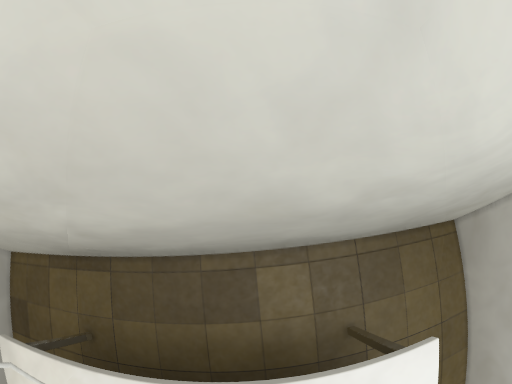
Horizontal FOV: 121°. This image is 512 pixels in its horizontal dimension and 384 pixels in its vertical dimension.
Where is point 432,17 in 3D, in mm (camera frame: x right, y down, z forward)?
(140, -139, 120)

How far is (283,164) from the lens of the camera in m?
0.359

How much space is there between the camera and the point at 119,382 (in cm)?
53.6

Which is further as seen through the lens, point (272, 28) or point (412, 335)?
point (412, 335)

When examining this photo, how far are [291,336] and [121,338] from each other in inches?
42.40

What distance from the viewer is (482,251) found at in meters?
1.130

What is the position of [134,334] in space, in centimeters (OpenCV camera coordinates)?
(-76.5, 89.7, 120.7)

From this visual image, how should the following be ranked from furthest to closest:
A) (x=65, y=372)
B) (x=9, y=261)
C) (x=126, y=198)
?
(x=9, y=261) → (x=65, y=372) → (x=126, y=198)

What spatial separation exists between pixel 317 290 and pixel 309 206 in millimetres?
938

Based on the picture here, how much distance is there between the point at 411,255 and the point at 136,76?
1752mm

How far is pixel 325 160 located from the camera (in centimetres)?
35.7

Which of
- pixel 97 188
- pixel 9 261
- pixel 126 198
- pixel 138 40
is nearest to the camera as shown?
pixel 138 40

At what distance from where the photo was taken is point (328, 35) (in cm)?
15.2

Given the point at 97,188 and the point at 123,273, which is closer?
the point at 97,188

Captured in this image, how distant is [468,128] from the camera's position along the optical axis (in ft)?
0.895

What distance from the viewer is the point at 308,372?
1139mm

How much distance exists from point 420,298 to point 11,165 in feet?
6.481

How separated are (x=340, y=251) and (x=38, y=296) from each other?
7.525ft

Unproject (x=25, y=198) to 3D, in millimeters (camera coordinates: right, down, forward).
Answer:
(-514, 14, 366)

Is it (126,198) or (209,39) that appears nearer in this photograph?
(209,39)

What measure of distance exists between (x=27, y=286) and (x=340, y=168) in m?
2.354

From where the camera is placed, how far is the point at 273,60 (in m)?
0.176

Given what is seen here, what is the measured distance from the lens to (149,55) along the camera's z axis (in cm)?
15.4
